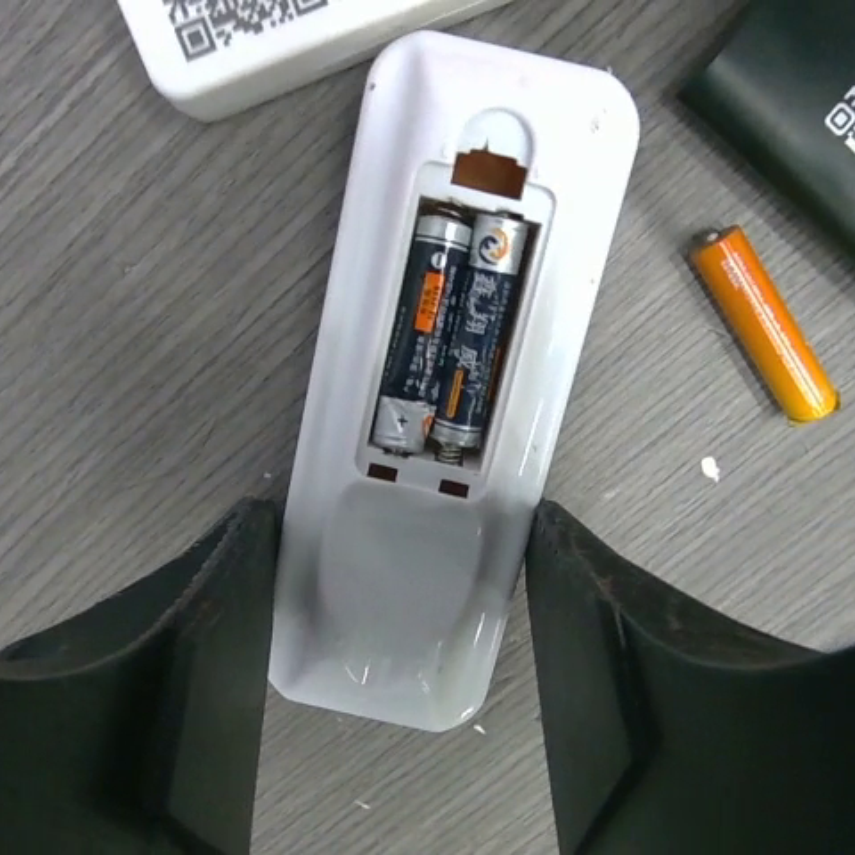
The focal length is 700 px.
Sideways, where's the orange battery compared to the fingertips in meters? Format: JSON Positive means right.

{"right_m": 0.072}

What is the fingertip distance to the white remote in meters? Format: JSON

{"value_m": 0.072}

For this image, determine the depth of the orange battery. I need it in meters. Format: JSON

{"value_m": 0.137}

